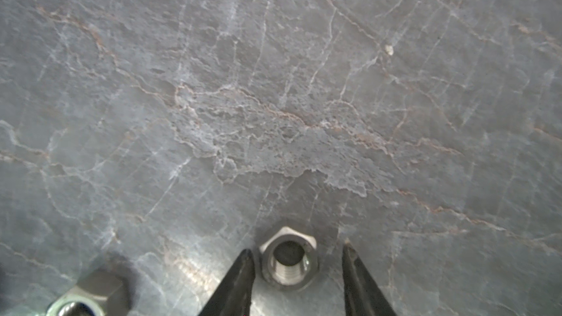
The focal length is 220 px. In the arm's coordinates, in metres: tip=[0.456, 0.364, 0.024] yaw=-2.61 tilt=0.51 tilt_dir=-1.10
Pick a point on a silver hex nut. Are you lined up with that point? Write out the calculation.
Silver hex nut: pixel (289, 264)
Spot straight below the gripper: (302, 259)
Offset right in the image: about -0.006 m
Offset up in the image: about -0.002 m
Image right, in the arm's axes = (cos(yaw), sin(yaw)) = (cos(-2.61), sin(-2.61)) = (-0.862, -0.507)
Image up, in the arm's axes = (-sin(yaw), cos(yaw)) = (0.507, -0.862)
Move = offset right * image right + offset up * image up = -0.006 * (-0.862, -0.507) + (-0.002) * (0.507, -0.862) = (0.004, 0.005) m
New position = tip + move = (0.456, 0.364) + (0.004, 0.005) = (0.460, 0.369) m
Length of the move = sqrt(0.004^2 + 0.005^2) = 0.006 m
Lined up (within 0.02 m)? 0.006 < 0.02, so yes
